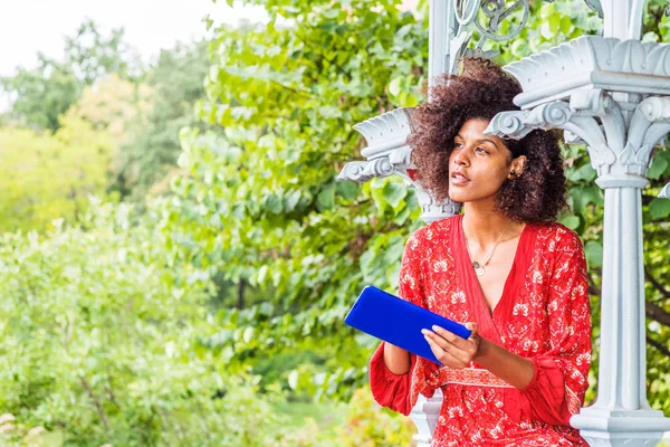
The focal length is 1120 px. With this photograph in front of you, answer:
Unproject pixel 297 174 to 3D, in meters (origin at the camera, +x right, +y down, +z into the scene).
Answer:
(-0.19, -0.25, 5.76)

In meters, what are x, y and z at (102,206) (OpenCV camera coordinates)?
(-2.24, -0.17, 10.79)

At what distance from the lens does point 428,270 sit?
2.57 metres

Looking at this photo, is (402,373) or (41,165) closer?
(402,373)

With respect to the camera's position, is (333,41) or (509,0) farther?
(333,41)

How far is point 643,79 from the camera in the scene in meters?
2.13

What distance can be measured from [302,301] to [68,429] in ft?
11.9

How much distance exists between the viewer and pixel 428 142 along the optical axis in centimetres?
266

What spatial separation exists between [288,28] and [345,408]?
747 centimetres

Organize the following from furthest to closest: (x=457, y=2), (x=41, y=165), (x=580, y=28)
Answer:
(x=41, y=165) → (x=580, y=28) → (x=457, y=2)

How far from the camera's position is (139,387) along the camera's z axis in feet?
29.7

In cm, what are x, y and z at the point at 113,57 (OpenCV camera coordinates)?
(-596, -446, 3016)

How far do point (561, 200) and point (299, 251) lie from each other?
4186mm

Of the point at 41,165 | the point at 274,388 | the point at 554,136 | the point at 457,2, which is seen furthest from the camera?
the point at 41,165

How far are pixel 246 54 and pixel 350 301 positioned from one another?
57.0 inches

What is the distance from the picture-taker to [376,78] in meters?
5.77

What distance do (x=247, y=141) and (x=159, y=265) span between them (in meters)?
1.42

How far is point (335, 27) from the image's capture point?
579cm

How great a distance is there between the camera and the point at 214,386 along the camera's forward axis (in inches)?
373

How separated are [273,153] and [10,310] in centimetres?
462

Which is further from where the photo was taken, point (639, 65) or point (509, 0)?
point (509, 0)

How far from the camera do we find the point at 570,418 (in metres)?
2.31

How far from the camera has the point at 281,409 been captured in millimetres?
24266
